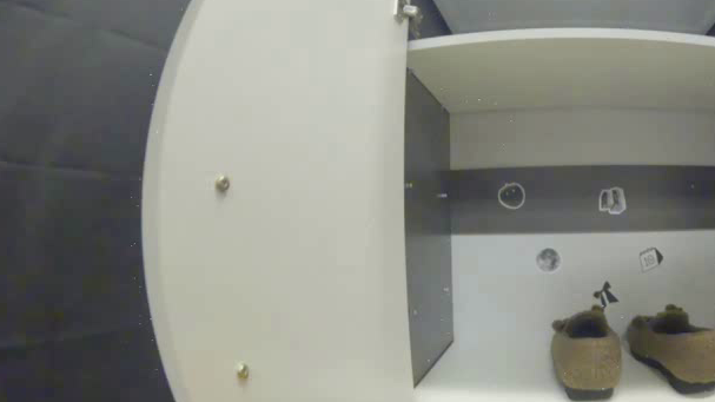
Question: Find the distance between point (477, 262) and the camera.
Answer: Roughly 57.7 centimeters from the viewpoint.

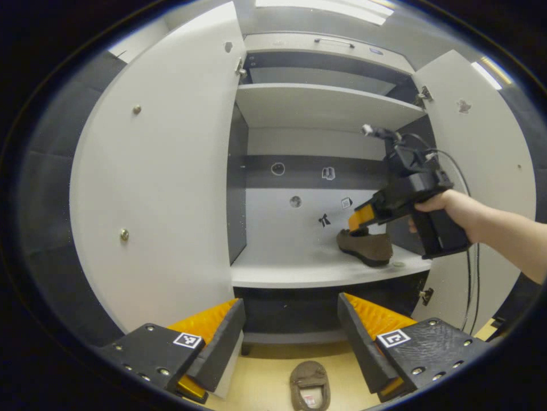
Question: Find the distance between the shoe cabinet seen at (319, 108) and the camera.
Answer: Roughly 35.9 centimeters from the viewpoint.

